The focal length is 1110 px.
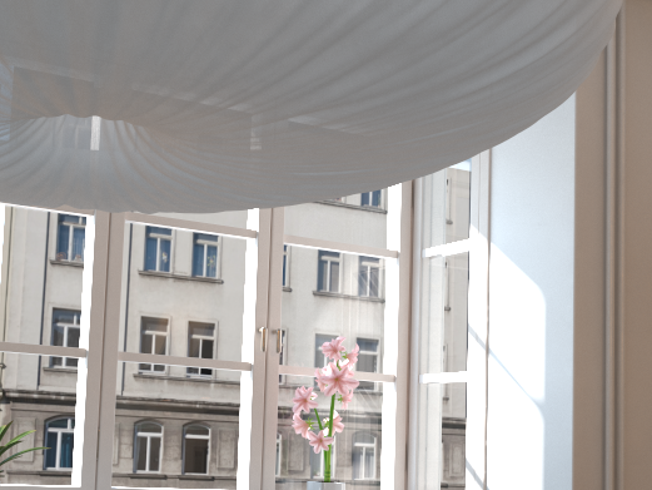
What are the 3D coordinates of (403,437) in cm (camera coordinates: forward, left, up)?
(466, -33, -81)

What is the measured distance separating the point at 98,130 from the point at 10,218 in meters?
54.4

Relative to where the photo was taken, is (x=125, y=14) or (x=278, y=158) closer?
(x=125, y=14)

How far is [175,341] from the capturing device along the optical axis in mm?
53485

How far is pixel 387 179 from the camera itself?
1801 mm

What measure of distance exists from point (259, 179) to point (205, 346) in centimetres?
5237

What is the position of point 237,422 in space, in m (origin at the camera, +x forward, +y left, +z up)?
(52.73, 4.27, -8.56)

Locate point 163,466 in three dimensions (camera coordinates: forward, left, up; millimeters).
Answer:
(52051, 7780, -10612)

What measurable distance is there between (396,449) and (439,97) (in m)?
3.38

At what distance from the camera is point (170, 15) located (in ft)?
3.80

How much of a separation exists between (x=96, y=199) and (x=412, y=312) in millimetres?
3014

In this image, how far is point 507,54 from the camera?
1364 millimetres

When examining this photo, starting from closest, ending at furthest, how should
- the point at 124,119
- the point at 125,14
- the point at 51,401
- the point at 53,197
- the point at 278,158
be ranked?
the point at 125,14 → the point at 124,119 → the point at 278,158 → the point at 53,197 → the point at 51,401

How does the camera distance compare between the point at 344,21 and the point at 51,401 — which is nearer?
the point at 344,21

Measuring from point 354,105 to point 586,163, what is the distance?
2846 millimetres

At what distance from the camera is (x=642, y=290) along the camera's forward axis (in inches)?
164

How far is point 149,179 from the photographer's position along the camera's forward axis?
1.76 m

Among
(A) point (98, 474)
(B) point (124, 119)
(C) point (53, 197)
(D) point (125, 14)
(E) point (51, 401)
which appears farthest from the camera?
(E) point (51, 401)

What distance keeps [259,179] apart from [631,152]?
281cm

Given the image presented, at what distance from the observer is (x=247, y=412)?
18.7 metres

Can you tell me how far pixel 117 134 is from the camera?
1692 millimetres

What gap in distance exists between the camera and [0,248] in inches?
1085

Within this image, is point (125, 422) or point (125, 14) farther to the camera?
point (125, 422)
